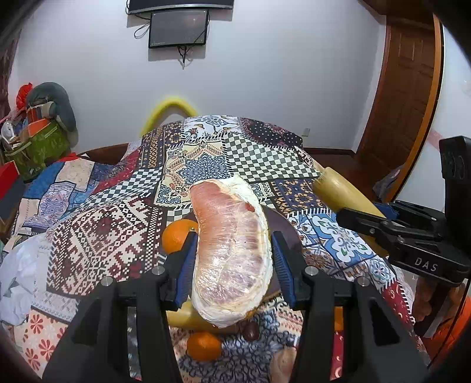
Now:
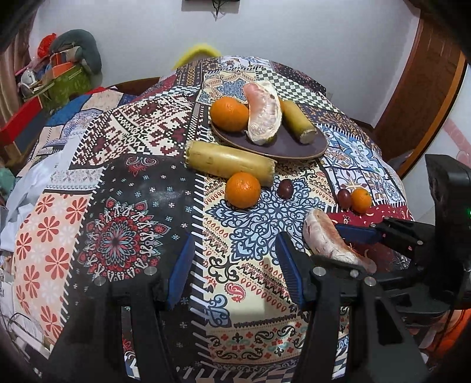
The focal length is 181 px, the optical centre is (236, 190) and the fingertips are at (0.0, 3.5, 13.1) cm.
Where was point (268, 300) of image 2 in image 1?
out of view
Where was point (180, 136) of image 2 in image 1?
[137, 275]
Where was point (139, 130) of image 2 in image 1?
[98, 262]
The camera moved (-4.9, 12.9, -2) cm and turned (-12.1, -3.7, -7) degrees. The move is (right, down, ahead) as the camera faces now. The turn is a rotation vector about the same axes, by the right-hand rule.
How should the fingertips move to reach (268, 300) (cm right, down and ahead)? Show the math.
Match in image 1: out of view, so can't triangulate
Estimated depth ≈ 12.1 cm
Right of the camera ≈ 2.6 cm
Down from the camera ≈ 8.6 cm
Offset = (right, down, depth) − fingertips = (2.6, 8.6, 12.1) − (0.0, 3.5, 13.1) = (2.6, 5.1, -1.0) cm
If I closed now, would that point be between the fingertips? no
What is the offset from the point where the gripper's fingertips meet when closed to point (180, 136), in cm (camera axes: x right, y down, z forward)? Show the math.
Match in image 1: (137, 275)
Lens distortion: too large to triangulate
Estimated depth ≈ 24.1 cm
Right of the camera ≈ -7.9 cm
Down from the camera ≈ -7.6 cm
Offset = (right, down, depth) − fingertips = (-7.9, -7.6, 24.1) − (0.0, 3.5, 13.1) = (-7.9, -11.1, 11.0) cm
If I closed now, would that point be between the fingertips? no
